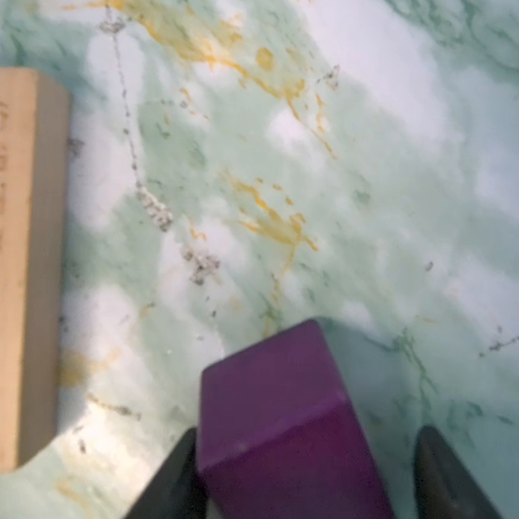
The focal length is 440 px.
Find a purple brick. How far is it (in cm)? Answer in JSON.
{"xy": [285, 465], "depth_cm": 7.7}
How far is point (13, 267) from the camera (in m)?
0.087
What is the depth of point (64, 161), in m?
0.101
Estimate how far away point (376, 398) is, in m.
0.103
